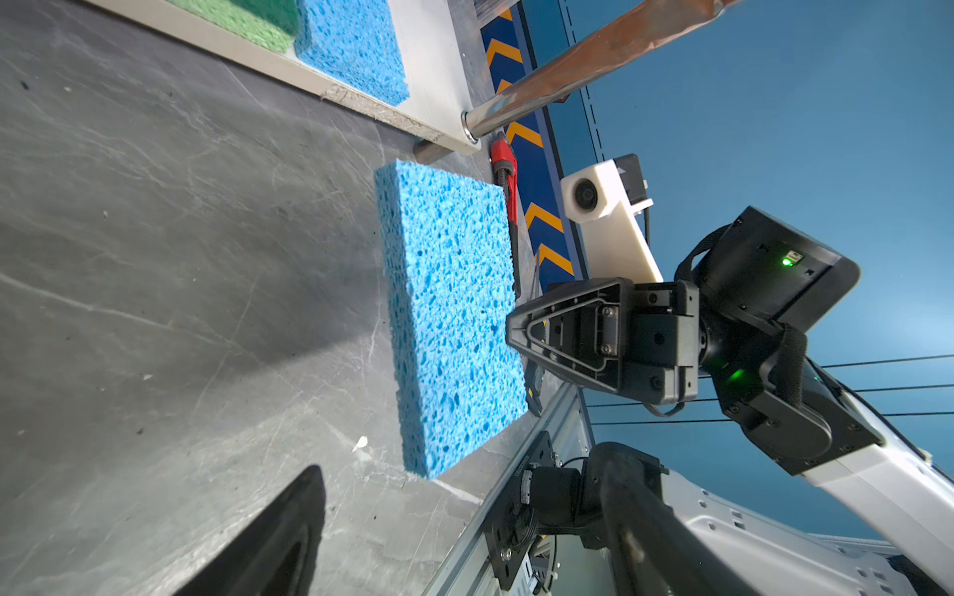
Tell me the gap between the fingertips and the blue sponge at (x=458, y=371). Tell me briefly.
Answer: I'd put it at 62 mm.
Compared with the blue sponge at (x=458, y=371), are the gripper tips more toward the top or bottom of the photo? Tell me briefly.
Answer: The gripper tips are nearer the bottom of the photo than the blue sponge at (x=458, y=371).
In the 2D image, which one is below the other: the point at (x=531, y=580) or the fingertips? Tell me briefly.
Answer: The point at (x=531, y=580) appears below the fingertips in the 2D image.
